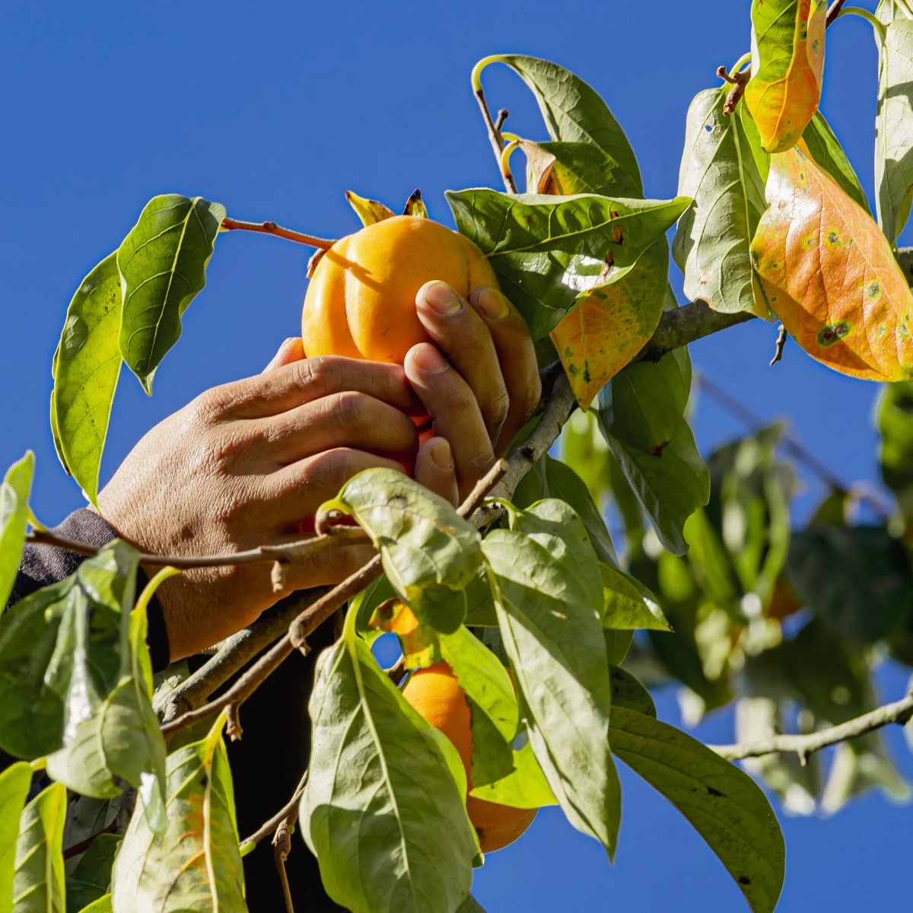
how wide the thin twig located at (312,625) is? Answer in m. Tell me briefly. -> Around 0.006m across.
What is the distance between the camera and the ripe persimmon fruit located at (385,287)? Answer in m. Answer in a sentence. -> The camera is 0.760m from the ripe persimmon fruit located at (385,287).
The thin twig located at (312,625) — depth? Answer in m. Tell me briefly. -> Depth: 0.640m.
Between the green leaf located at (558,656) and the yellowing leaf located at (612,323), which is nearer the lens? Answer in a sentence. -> Pretty sure it's the green leaf.
